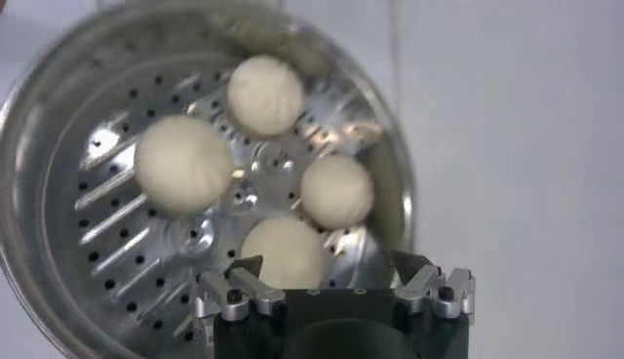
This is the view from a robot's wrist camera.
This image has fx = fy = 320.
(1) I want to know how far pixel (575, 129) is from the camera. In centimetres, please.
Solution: Along the camera's viewing axis, pixel (575, 129) is 37.1 centimetres out.
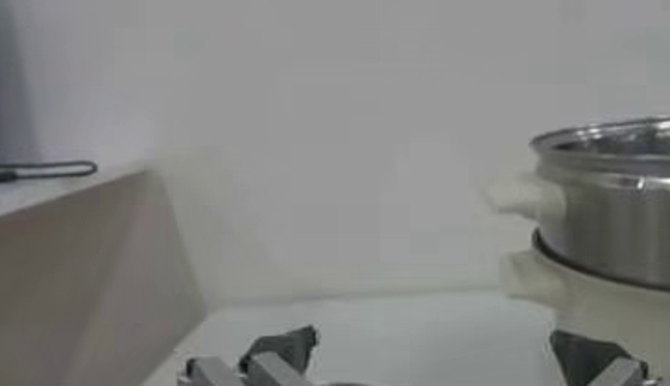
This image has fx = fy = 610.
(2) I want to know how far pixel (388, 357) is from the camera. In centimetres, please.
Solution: Along the camera's viewing axis, pixel (388, 357) is 62.0 centimetres out.
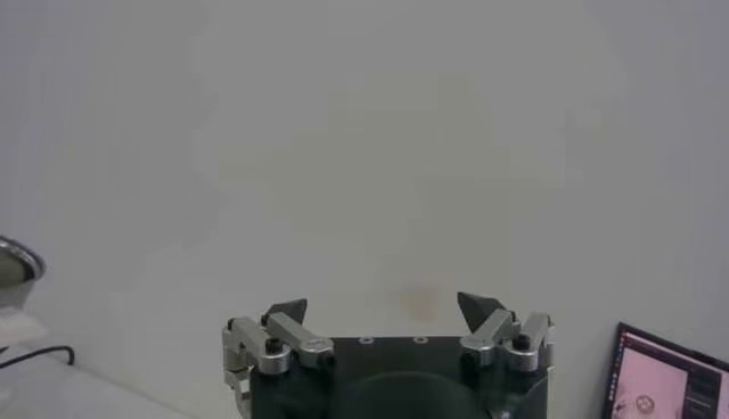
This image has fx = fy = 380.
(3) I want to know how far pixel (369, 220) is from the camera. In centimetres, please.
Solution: Along the camera's viewing axis, pixel (369, 220) is 62.8 centimetres out.
